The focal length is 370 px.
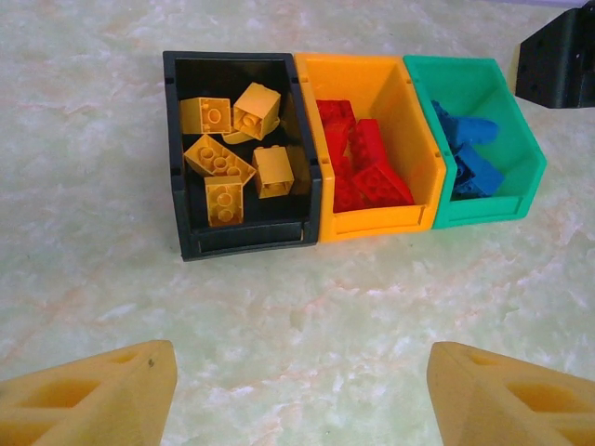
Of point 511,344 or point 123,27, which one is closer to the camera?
point 511,344

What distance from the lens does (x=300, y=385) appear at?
0.314m

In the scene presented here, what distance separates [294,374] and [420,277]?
16.3 cm

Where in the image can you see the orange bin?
[372, 224]

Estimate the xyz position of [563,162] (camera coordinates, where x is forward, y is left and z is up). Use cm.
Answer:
(49.0, -36.1, 8.2)

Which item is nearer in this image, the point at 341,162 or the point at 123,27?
the point at 341,162

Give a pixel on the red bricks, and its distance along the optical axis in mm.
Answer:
(367, 171), 356 mm

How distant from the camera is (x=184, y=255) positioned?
0.303m

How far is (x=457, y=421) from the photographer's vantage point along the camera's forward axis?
77mm

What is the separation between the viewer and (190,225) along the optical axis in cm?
29.3

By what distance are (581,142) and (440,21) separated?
10.61 inches

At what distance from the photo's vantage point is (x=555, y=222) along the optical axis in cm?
44.6

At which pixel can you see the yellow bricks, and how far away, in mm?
(228, 163), 364 mm

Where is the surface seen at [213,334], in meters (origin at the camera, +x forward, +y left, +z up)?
(0.315, 0.073, -0.096)

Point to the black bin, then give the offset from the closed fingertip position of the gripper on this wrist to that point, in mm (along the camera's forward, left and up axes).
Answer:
[174,139], offset (196, 99, 96)

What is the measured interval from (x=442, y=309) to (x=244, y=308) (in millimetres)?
198

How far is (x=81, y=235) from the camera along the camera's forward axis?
1.059ft

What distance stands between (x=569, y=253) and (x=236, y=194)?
0.398 meters

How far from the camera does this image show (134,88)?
39.2cm

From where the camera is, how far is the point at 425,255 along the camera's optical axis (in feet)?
1.276

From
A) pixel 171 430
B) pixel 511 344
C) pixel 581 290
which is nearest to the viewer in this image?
pixel 171 430
